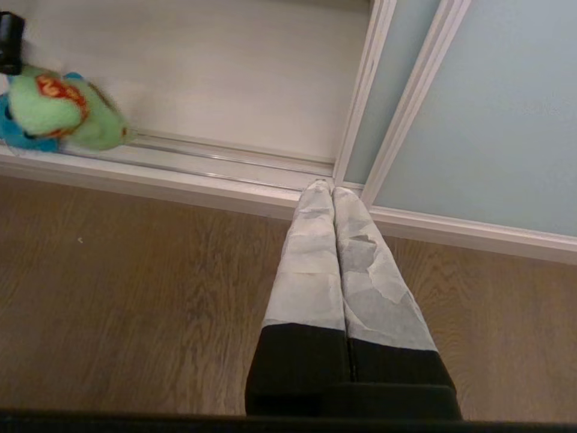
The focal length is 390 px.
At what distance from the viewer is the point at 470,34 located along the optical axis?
38.7 cm

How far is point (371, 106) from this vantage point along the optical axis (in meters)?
0.547

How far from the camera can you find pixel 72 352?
69.5 cm

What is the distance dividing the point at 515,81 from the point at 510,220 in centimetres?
36.6

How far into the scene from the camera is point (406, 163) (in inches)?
23.68

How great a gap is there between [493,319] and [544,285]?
0.504ft

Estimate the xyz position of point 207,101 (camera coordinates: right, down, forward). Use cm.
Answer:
(-17.7, -25.0, 84.3)

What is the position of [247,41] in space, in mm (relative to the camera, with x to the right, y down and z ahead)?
(-98, -417, 917)

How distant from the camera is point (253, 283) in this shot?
0.772 meters

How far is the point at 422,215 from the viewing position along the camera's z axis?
74.6 cm

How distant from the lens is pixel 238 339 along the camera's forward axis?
724mm

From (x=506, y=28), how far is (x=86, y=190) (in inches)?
31.93

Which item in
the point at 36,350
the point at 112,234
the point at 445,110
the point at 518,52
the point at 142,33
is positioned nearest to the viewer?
the point at 518,52

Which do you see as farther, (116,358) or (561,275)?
(561,275)

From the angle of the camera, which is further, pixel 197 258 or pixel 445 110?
pixel 197 258

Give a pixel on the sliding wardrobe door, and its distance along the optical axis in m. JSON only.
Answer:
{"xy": [538, 119], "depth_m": 0.479}

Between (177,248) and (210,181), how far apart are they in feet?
0.508

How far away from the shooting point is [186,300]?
0.750 metres
